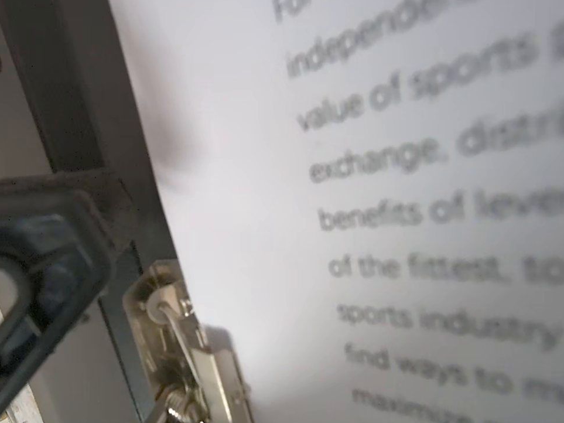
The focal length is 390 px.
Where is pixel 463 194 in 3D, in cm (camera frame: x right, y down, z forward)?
(1.8, -0.1, 4.5)

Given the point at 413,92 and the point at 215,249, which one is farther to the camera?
the point at 215,249

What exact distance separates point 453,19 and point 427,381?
37 millimetres

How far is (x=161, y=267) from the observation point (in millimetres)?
84

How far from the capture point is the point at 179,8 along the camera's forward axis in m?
0.06

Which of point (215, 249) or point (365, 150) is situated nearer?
point (365, 150)

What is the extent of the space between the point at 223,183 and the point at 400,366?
3.5 centimetres

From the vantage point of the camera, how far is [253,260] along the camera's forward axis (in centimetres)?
6.4

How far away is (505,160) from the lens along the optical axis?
0.04m

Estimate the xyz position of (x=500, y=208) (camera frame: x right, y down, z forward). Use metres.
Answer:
(0.021, 0.000, 0.043)

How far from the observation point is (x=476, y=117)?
0.141 feet

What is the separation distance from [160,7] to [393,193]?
4.2 cm

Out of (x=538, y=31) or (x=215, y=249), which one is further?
(x=215, y=249)

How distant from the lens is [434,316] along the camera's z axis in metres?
0.05

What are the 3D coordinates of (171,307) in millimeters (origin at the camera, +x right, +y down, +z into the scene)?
(-24, 19, 79)

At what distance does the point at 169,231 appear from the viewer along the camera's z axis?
0.08 m

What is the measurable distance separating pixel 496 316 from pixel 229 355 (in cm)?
4.8

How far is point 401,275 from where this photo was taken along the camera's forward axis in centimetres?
5.0

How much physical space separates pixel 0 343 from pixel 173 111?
0.05m

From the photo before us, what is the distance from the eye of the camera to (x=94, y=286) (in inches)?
2.49
